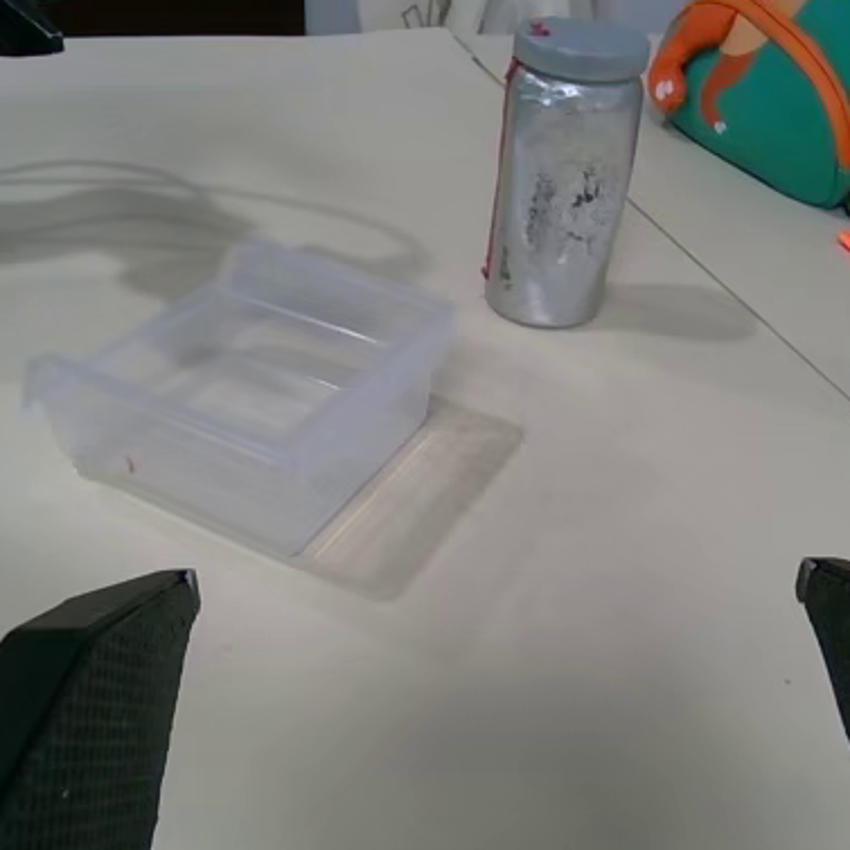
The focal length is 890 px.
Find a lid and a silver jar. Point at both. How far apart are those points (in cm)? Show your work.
Lid: at (571, 48), depth ≈ 32.5 cm
Silver jar: at (576, 93), depth ≈ 33.2 cm
Gap in the image plane ≈ 1.4 cm
Depth gap = 33.2 − 32.5 = 0.7 cm
Straight-line distance = √(gap in the image plane² + depth gap²) = √(1.4² + 0.7²) = 1.6 cm
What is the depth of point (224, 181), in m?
0.481
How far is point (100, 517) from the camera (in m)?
0.289
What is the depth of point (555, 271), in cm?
37.6
